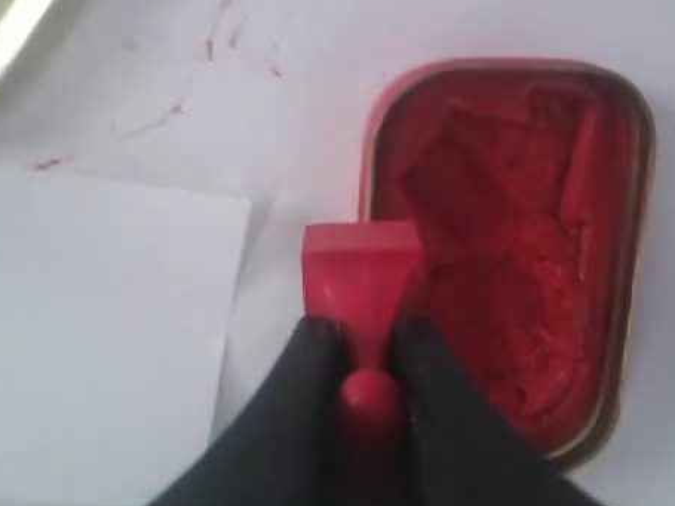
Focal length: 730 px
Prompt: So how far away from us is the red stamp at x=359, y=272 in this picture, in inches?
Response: 5 inches.

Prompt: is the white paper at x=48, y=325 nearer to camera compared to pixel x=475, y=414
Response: No.

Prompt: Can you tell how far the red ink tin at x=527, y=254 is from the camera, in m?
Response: 0.23 meters.

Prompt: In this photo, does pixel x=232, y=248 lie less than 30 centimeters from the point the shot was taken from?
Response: Yes.

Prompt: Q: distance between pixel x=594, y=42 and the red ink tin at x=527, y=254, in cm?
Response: 7 centimeters.

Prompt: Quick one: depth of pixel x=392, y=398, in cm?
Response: 10 centimeters.

